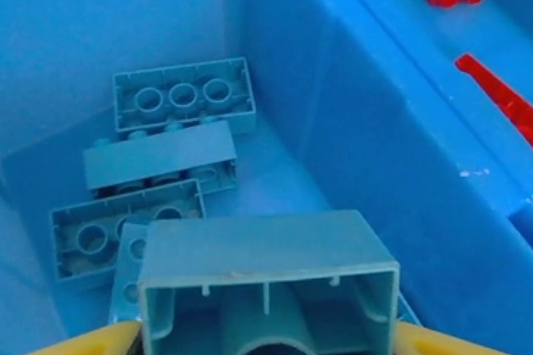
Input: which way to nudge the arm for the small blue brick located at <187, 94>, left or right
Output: To center on the small blue brick located at <187, 94>, the arm must translate left.
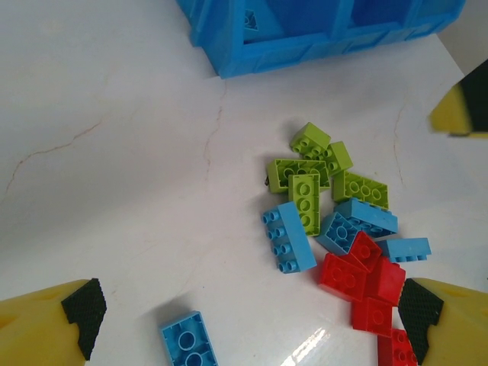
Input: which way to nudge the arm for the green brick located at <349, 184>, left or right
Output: To center on the green brick located at <349, 184>, the arm must translate right.
